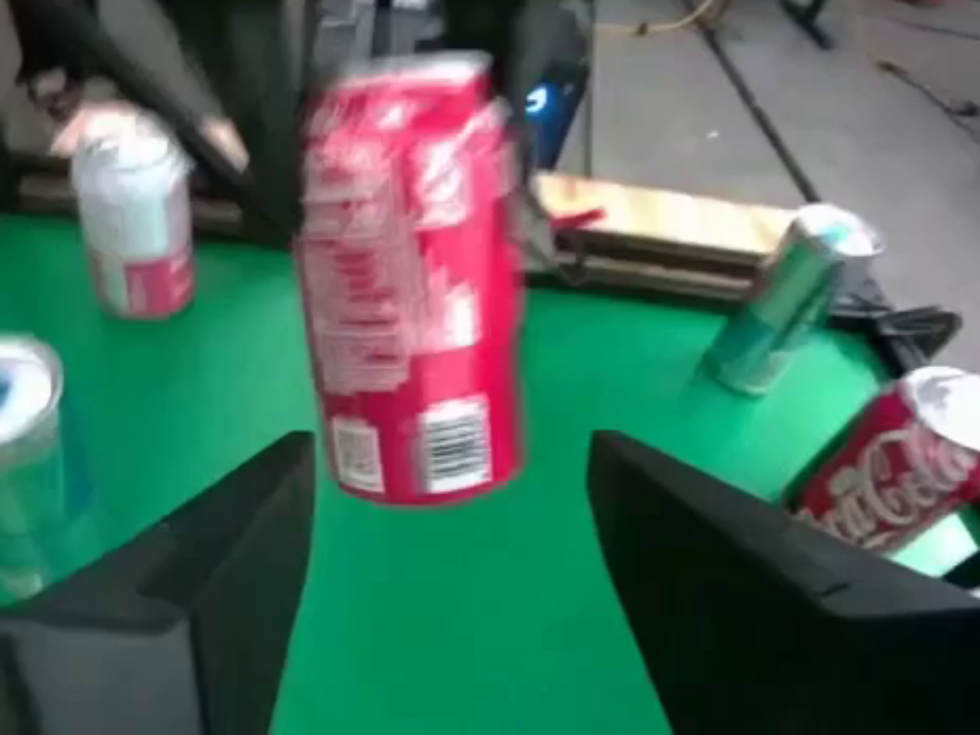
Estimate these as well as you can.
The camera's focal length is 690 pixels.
Operator: How far ahead of the fingertips, in the direction they point, is the Coca-Cola can seen at (917, 456)?
Robot: About 20.2 centimetres.
Operator: Quick check: fingertips to the green Sprite can seen at (832, 244), along the approach axis, how far?
Robot: 32.0 centimetres more.
Operator: The green Sprite can seen at (832, 244) sideways from the fingers: how far?
Robot: 25.4 centimetres to the right to line up with the green Sprite can seen at (832, 244).
